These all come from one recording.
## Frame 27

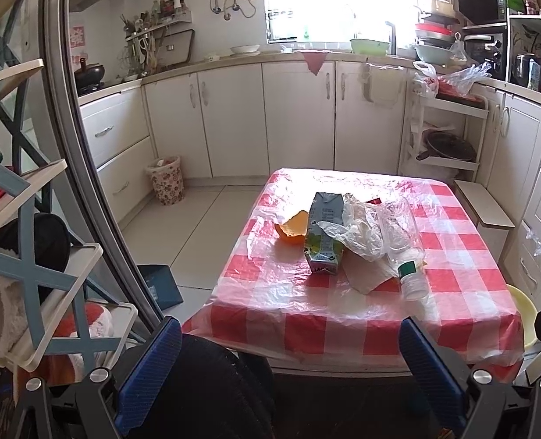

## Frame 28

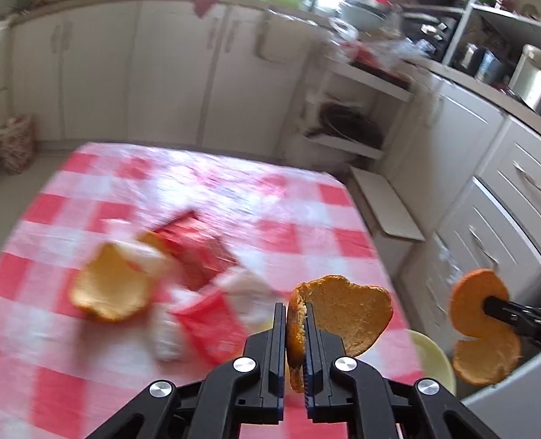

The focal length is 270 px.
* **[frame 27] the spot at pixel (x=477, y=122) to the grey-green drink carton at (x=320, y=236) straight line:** 1220mm
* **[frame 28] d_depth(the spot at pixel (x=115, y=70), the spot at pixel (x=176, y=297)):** 655mm
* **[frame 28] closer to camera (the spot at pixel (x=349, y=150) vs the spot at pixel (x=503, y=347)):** the spot at pixel (x=503, y=347)
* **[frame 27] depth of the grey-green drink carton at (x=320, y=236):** 411mm
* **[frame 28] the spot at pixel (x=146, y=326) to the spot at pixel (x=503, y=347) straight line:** 337mm
